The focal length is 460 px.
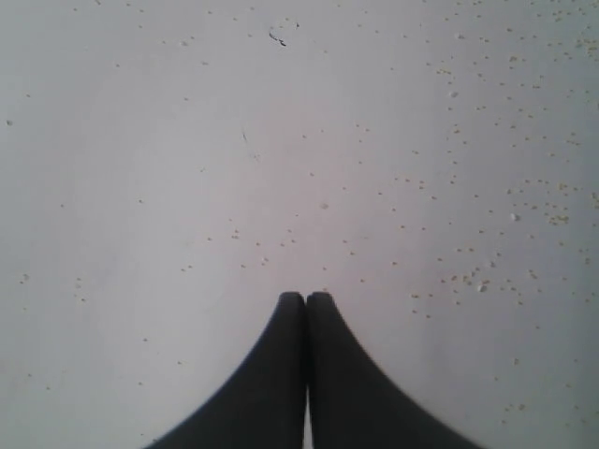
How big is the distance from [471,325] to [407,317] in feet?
0.126

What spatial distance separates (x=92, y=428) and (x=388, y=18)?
1.077 feet

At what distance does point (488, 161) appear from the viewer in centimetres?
29.4

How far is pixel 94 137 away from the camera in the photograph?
313mm

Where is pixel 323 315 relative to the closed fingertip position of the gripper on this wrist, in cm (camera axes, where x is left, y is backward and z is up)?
(-0.4, 1.9, 0.7)

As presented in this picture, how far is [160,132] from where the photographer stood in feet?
1.019

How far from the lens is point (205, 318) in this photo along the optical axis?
11.66 inches

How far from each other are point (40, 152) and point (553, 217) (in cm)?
33.6

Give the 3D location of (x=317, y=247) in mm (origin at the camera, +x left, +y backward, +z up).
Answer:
(-13, -296, -28)

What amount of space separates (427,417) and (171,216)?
25.9cm

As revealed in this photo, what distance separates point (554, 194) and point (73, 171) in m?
0.311

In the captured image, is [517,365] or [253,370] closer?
[253,370]

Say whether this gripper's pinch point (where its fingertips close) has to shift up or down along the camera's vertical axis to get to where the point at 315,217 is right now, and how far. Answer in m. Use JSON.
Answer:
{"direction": "up", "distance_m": 0.023}

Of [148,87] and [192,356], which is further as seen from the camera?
[148,87]

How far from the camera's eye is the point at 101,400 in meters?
0.296

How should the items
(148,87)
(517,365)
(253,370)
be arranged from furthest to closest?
(148,87) → (517,365) → (253,370)

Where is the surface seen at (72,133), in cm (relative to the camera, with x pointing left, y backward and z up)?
(15.3, -31.5, 4.8)

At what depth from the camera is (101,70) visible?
31.8 centimetres

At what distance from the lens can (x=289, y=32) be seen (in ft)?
1.025

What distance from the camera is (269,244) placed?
0.298m

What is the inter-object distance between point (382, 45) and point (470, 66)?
0.059 metres

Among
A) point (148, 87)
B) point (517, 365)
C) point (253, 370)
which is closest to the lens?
point (253, 370)

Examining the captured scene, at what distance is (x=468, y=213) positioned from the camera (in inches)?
11.48

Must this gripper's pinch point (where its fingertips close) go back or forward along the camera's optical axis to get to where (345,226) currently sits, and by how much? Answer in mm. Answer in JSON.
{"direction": "forward", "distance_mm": 176}

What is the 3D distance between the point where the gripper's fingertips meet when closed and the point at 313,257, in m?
0.176

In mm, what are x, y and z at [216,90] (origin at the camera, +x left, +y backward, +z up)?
(55, -311, 77)

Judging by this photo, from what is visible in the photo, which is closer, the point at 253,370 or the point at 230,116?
the point at 253,370
